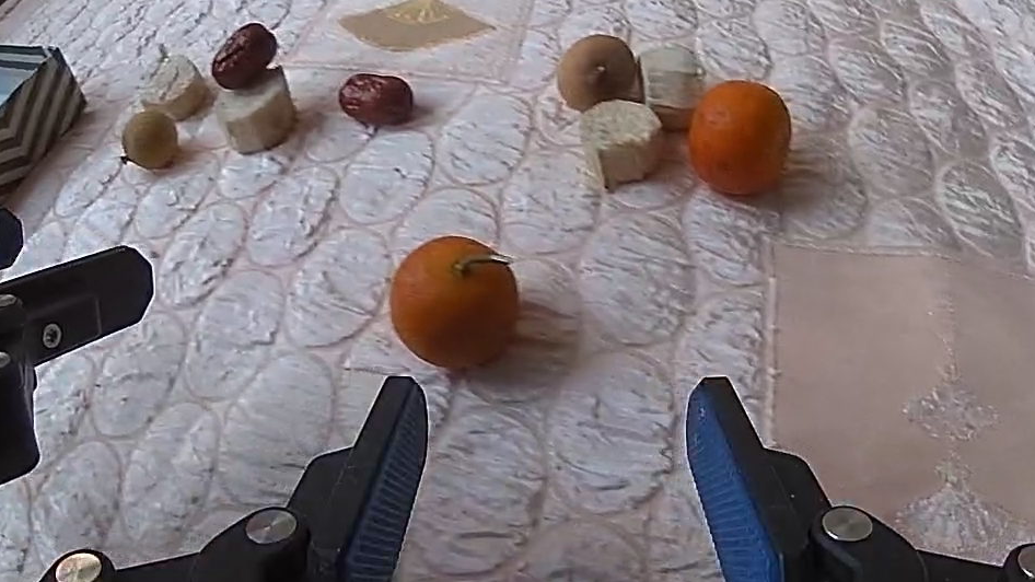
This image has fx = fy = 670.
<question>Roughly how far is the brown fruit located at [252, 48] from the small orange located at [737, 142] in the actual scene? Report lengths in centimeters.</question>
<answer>17.2 centimeters</answer>
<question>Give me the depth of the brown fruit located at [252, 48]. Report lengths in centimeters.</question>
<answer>22.5 centimeters</answer>
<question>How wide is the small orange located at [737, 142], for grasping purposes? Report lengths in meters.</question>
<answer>0.030 meters</answer>
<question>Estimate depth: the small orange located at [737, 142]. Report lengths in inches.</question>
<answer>7.3 inches</answer>
